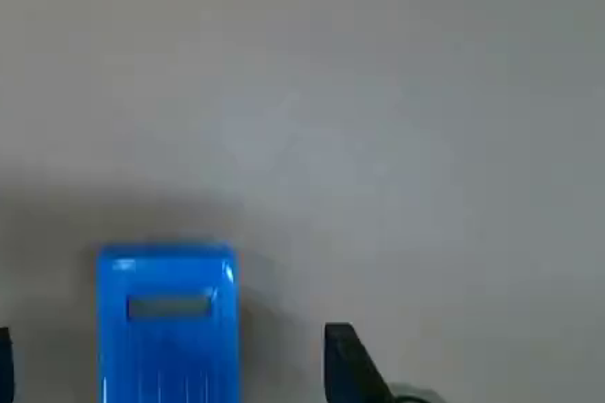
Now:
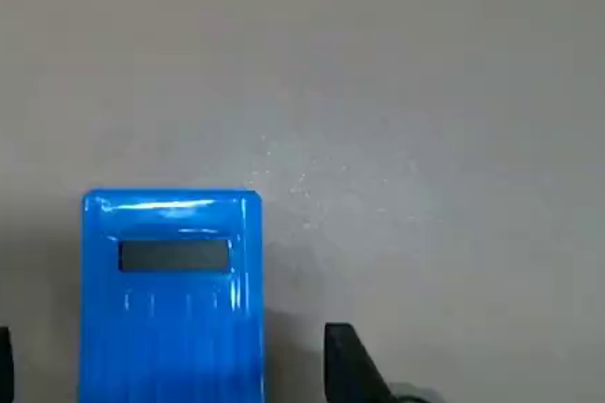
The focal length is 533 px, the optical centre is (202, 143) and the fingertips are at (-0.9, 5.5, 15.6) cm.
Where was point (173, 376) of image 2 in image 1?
[169, 394]
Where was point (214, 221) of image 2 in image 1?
[202, 280]
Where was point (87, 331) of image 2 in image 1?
[103, 364]
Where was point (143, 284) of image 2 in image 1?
[145, 327]
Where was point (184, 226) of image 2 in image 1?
[178, 285]
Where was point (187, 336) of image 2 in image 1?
[179, 364]
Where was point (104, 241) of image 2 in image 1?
[115, 297]
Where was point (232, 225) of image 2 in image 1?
[217, 282]
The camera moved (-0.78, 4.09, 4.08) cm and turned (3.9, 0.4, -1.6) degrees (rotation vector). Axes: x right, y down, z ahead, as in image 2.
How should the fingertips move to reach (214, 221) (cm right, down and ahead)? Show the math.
Same point in image 1: (202, 280)
Lens distortion: small
Corrected for the turn = (202, 280) rotated by (-3.9, -0.4, 1.6) degrees = (194, 319)
Disparity in y = 319 − 221 = 98 px
Pixels from centre = 319 − 143 = 176 px
Depth = (focal length × move down − pixels from centre × move ahead) ÷ disparity = (533 × 4.09 − 176 × 4.08) ÷ 98 = (2179.97 − 718.08) ÷ 98 = 1461.89 ÷ 98 = 14.9 cm
Right of the camera = (x − centre x) × depth ÷ focal length = (214 − 202) × 14.9 ÷ 533 = 0.3 cm
Down from the camera = (y − centre y) × depth ÷ focal length = (221 − 143) × 14.9 ÷ 533 = 2.2 cm
From the fingertips = (right, down, depth) − fingertips = (0.3, 2.2, 14.9) − (-0.9, 5.5, 15.6) = (1.2, -3.3, -0.7) cm
Between the fingers? no
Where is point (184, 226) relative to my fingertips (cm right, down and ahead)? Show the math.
Same point in image 1: (178, 285)
Lens distortion: small
Corrected for the turn = (178, 285) rotated by (-3.9, -0.4, 1.6) degrees = (169, 324)
Disparity in y = 324 − 226 = 98 px
Pixels from centre = 324 − 143 = 181 px
Depth = (focal length × move down − pixels from centre × move ahead) ÷ disparity = (533 × 4.09 − 181 × 4.08) ÷ 98 = (2179.97 − 738.48) ÷ 98 = 1441.49 ÷ 98 = 14.7 cm
Right of the camera = (x − centre x) × depth ÷ focal length = (184 − 202) × 14.7 ÷ 533 = -0.5 cm
Down from the camera = (y − centre y) × depth ÷ focal length = (226 − 143) × 14.7 ÷ 533 = 2.3 cm
From the fingertips = (right, down, depth) − fingertips = (-0.5, 2.3, 14.7) − (-0.9, 5.5, 15.6) = (0.4, -3.2, -0.9) cm
Between the fingers? no
